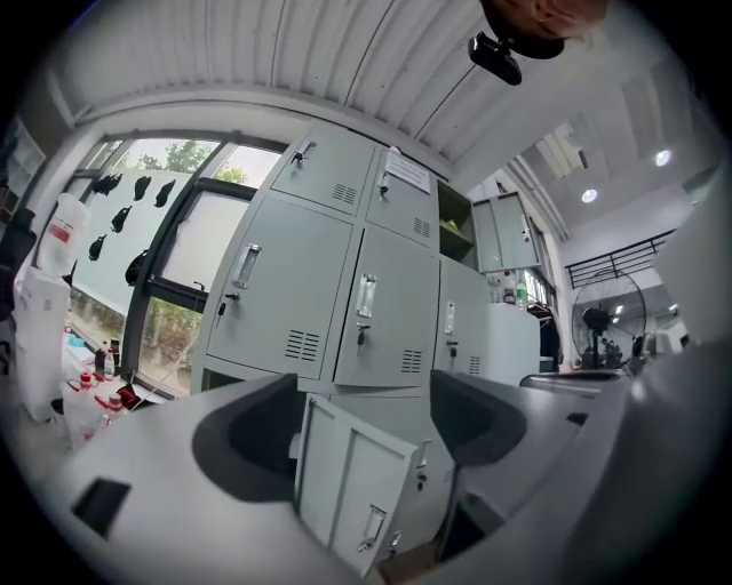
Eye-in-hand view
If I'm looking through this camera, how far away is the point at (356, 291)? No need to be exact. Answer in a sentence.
The point at (356, 291) sits about 41 centimetres away.
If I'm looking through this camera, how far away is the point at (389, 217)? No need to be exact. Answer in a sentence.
The point at (389, 217) sits about 52 centimetres away.
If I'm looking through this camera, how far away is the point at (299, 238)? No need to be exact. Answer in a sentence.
The point at (299, 238) sits about 40 centimetres away.
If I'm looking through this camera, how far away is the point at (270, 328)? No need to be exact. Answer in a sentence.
The point at (270, 328) sits about 34 centimetres away.
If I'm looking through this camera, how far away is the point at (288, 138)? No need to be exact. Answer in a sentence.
The point at (288, 138) sits about 116 centimetres away.
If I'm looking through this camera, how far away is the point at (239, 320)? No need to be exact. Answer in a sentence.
The point at (239, 320) sits about 32 centimetres away.
